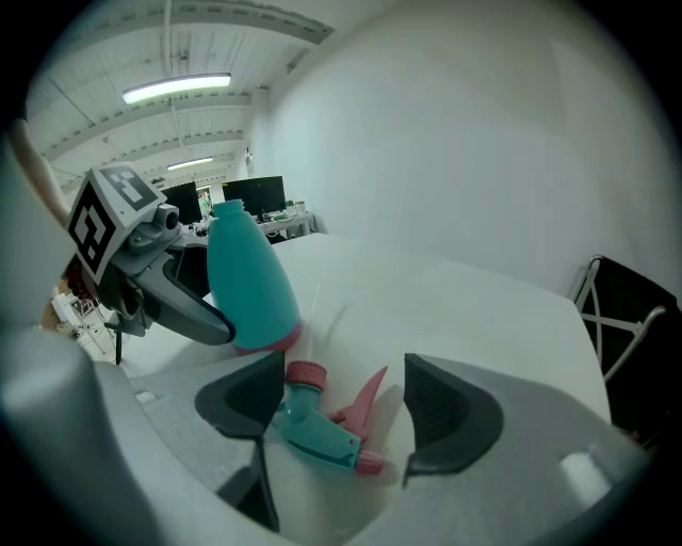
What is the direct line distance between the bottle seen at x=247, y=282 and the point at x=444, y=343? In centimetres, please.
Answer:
Somewhere around 18.9 centimetres.
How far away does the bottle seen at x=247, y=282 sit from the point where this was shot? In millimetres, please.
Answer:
Its depth is about 120 millimetres.
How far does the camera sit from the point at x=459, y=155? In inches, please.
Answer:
About 24.9 inches.
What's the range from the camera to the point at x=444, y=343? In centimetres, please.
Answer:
Around 13.5 centimetres.
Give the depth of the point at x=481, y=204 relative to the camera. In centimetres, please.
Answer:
It's 65.8 centimetres away.
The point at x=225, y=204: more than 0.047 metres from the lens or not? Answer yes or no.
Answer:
Yes
